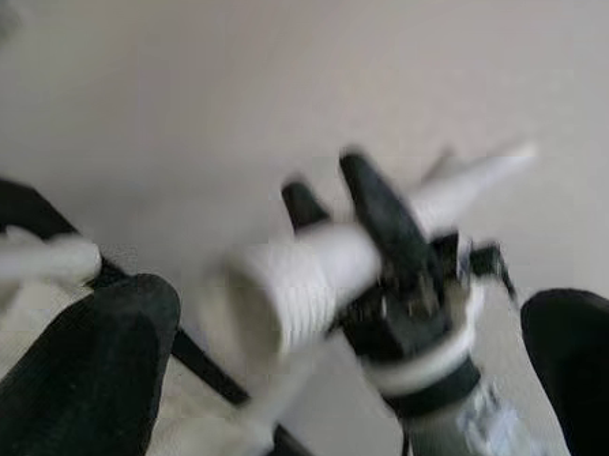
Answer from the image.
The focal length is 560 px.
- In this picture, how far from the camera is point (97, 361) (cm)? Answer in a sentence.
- The camera sees point (97, 361) at a depth of 7.0 cm.
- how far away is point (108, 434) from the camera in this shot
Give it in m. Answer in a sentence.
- Point (108, 434) appears at a camera distance of 0.070 m.
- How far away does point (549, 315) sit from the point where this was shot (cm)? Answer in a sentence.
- Point (549, 315) sits 9.4 cm from the camera.
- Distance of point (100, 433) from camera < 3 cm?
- no
